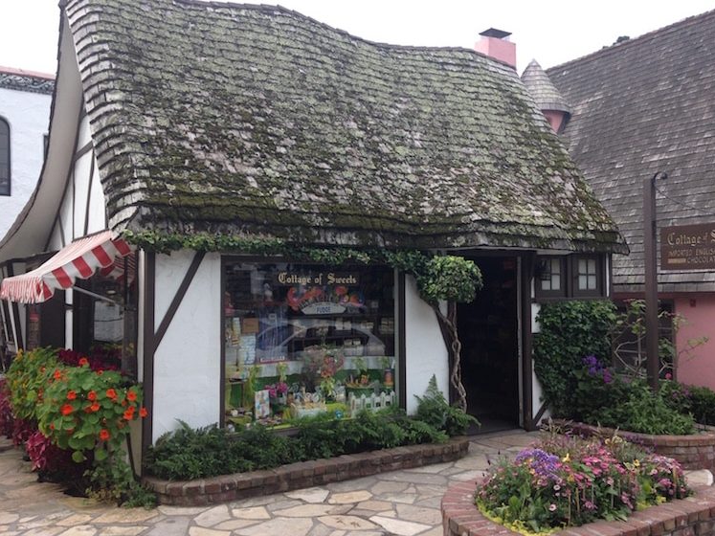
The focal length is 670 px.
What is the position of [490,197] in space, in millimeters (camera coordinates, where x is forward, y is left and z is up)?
(9140, -1814, 959)

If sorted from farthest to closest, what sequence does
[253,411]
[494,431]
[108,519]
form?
[494,431]
[253,411]
[108,519]

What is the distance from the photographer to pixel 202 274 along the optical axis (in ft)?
23.2

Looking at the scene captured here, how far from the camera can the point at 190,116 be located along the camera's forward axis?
25.9 ft

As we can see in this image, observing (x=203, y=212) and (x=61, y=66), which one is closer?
(x=203, y=212)

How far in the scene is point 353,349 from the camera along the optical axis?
831 centimetres

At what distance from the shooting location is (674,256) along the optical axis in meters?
9.94

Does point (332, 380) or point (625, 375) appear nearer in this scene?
point (332, 380)

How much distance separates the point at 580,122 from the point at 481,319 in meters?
7.60

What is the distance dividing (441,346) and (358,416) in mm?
1504

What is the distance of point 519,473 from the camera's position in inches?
196

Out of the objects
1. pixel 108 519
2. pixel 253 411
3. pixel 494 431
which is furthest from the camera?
pixel 494 431

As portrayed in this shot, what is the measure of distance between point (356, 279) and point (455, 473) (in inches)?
99.5

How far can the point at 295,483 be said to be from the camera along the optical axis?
271 inches

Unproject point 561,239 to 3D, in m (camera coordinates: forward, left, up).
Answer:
(9.15, -2.79, 0.39)

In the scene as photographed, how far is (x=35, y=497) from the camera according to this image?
6.99 m

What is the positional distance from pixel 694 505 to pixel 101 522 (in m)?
4.91

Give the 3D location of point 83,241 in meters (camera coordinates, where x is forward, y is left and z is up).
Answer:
(8.23, 3.33, 0.32)

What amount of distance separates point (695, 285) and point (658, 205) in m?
2.10

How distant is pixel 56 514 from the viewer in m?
6.24

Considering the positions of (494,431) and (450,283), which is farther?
(494,431)

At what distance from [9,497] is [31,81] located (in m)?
13.2

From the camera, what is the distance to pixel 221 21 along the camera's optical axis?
9.53 m
